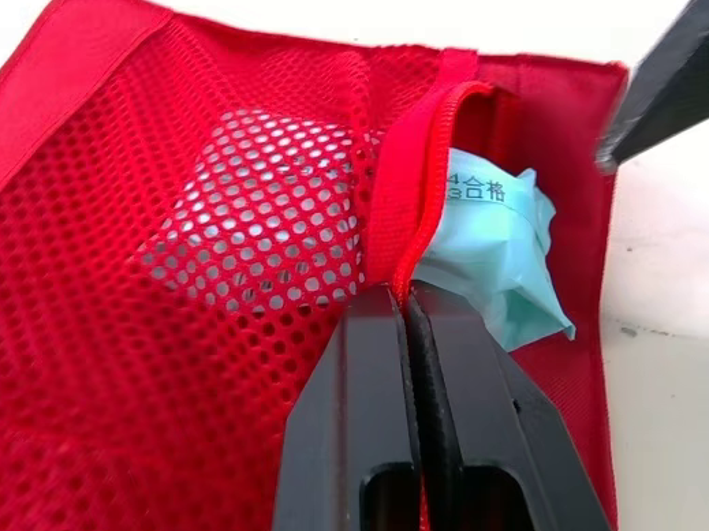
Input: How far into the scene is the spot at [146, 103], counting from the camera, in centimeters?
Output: 14.7 centimeters
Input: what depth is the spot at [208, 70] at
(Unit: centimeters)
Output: 15.4 centimeters
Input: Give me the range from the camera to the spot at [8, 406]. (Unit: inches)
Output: 3.8 inches
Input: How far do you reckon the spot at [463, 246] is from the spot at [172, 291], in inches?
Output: 2.3 inches
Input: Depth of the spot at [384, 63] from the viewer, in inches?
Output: 6.3 inches
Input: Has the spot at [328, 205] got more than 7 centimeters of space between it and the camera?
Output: yes
